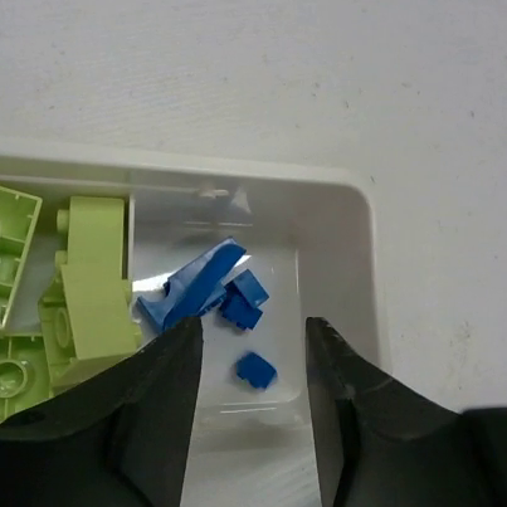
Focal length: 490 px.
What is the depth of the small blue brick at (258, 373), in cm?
21.4
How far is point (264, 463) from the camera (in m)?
0.218
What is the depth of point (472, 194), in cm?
28.5
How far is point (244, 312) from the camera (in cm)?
21.3
